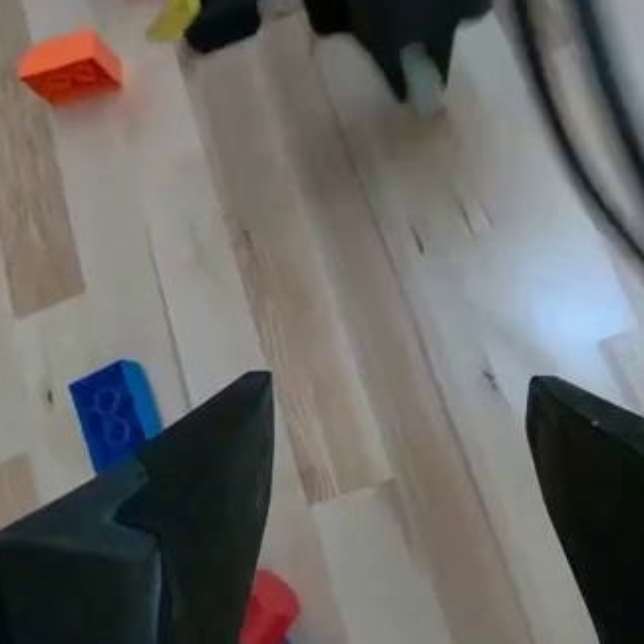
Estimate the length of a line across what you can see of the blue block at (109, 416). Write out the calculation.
Real span ≈ 3.6 cm
Edges: (82, 426), (154, 402)
Apparent span = √((154 − 82)² + (426 − 402)²) = 76 px
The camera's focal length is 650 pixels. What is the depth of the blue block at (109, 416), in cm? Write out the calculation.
Depth = focal length × real span / apparent span = 650 × 3.6 / 76 = 30.8 cm
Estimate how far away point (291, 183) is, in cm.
35.1
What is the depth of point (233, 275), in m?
0.345
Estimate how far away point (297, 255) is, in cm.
34.1
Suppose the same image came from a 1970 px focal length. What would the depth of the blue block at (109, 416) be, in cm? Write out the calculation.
Depth = focal length × real span / apparent span = 1970 × 3.6 / 76 = 93.3 cm
